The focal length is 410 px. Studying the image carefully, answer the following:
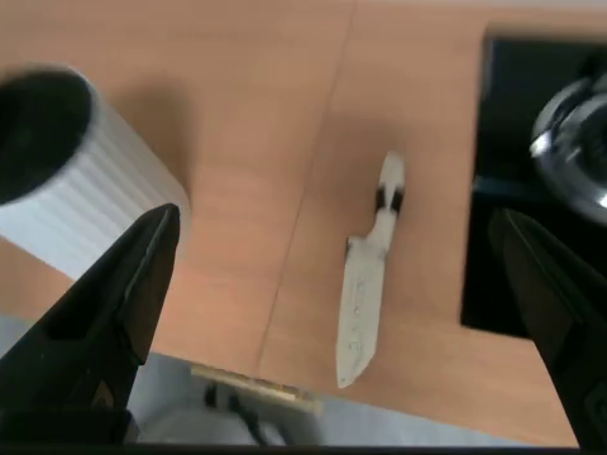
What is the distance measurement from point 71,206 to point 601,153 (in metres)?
0.564

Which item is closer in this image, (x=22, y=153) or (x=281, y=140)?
(x=22, y=153)

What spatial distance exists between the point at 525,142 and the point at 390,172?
175 millimetres

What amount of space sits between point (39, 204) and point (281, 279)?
0.820 ft

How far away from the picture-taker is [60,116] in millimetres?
354

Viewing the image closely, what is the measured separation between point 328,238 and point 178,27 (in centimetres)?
47.0

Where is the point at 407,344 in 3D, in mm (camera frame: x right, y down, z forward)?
(108, 122, 429)

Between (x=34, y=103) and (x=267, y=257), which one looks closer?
(x=34, y=103)

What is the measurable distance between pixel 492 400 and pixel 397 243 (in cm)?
18.5

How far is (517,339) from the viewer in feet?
1.371

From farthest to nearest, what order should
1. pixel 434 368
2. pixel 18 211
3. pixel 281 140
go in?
1. pixel 281 140
2. pixel 434 368
3. pixel 18 211

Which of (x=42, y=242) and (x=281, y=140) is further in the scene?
(x=281, y=140)

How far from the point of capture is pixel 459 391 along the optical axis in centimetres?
40.5

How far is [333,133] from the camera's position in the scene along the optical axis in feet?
1.825

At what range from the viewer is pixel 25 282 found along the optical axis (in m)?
0.517

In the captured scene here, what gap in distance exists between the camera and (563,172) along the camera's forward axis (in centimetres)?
48.5

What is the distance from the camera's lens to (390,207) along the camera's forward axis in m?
0.478

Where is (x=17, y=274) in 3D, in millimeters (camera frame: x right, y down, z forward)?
(-363, 60, 523)

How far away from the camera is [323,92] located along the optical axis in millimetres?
590

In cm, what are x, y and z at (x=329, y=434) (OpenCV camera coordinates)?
(6.8, 55.0, 109.8)

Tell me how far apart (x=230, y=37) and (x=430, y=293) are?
0.506 metres

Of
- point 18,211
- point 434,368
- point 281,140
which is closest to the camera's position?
point 18,211

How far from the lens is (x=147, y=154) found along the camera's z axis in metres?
0.428
